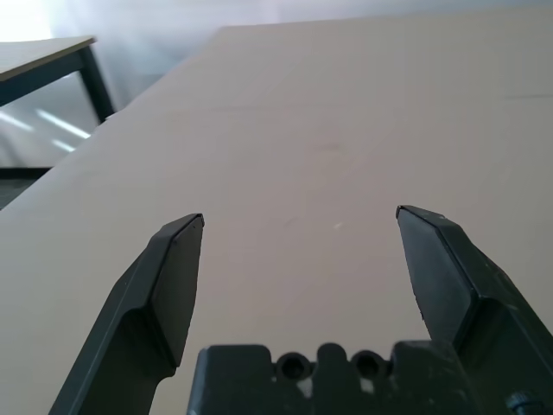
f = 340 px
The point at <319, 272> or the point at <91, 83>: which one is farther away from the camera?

point at <91, 83>

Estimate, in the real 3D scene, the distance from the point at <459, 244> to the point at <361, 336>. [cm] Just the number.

11.2

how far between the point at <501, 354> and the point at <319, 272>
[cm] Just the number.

15.4

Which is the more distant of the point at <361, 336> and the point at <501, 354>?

point at <361, 336>

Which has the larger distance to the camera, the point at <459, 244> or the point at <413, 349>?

point at <459, 244>

